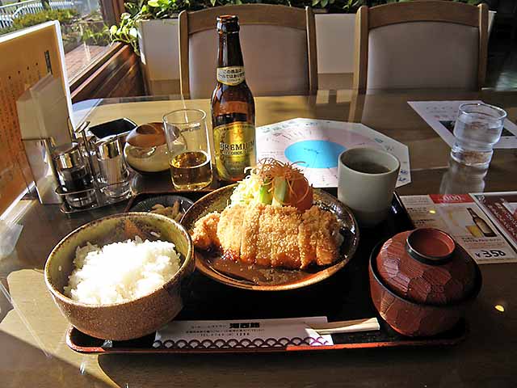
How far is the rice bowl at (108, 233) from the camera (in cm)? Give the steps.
Opposite edges: (44, 269), (194, 269)
Actual size ≈ 14.8 cm
Apparent size = 194 - 44 = 150 px
Focal length ≈ 390 px
Distance from the camera = focal length · actual size / apparent size = 390 · 14.8 / 150 = 38.5 cm
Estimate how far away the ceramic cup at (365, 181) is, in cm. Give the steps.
Opposite edges: (368, 147), (368, 225)
Actual size ≈ 10.1 cm
Apparent size = 225 - 147 = 78 px
Distance from the camera = focal length · actual size / apparent size = 390 · 10.1 / 78 = 50.5 cm
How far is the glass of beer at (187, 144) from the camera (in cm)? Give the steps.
Opposite edges: (184, 108), (193, 190)
Actual size ≈ 12.5 cm
Apparent size = √((193 - 184)² + (190 - 108)²) = 82 px
Distance from the camera = focal length · actual size / apparent size = 390 · 12.5 / 82 = 59.5 cm
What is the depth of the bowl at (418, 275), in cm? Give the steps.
Opposite edges: (369, 280), (482, 280)
Actual size ≈ 10.5 cm
Apparent size = 482 - 369 = 113 px
Distance from the camera = focal length · actual size / apparent size = 390 · 10.5 / 113 = 36.2 cm
